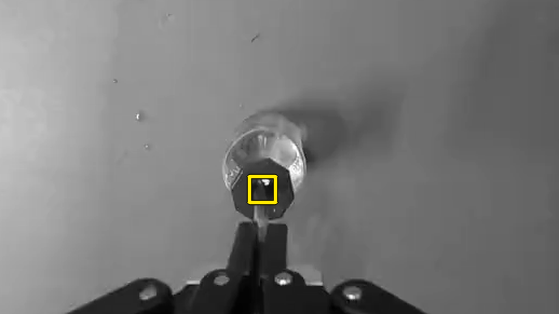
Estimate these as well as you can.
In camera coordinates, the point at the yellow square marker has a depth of 239 millimeters.
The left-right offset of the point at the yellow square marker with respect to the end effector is 6 millimeters left.
